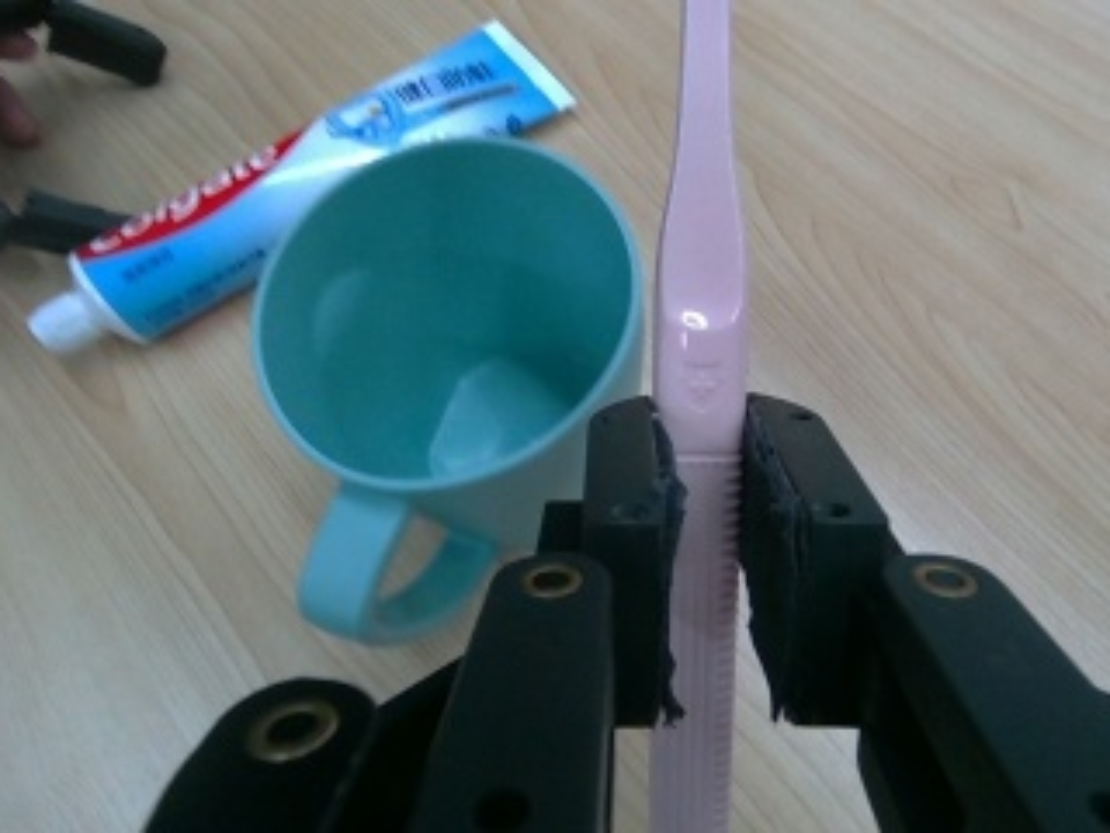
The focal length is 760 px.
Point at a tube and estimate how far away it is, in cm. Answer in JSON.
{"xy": [161, 268], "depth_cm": 25.9}
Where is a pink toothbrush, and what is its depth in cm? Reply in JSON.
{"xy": [702, 262], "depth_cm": 8.9}
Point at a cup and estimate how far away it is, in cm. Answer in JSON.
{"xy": [449, 324], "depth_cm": 22.7}
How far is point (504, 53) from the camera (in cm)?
31.1
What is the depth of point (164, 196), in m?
0.311
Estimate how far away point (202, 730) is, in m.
0.231
